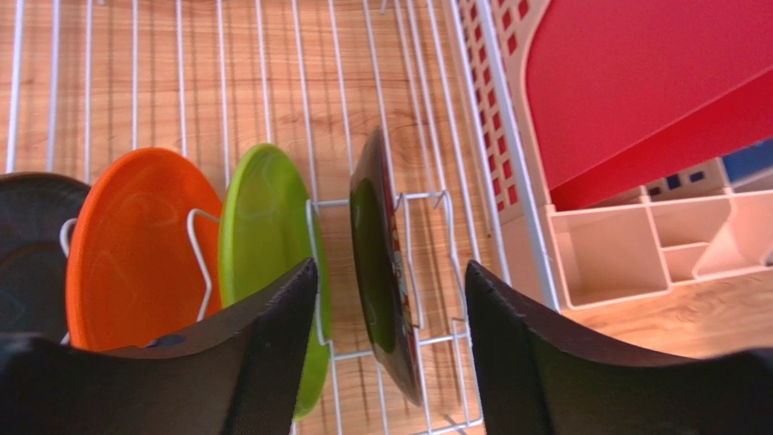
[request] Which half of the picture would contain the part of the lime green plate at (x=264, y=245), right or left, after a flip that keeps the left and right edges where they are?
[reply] Left
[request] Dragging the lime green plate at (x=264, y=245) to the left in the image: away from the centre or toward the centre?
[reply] Away from the centre
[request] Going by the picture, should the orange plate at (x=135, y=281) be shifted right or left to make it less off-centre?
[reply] Right
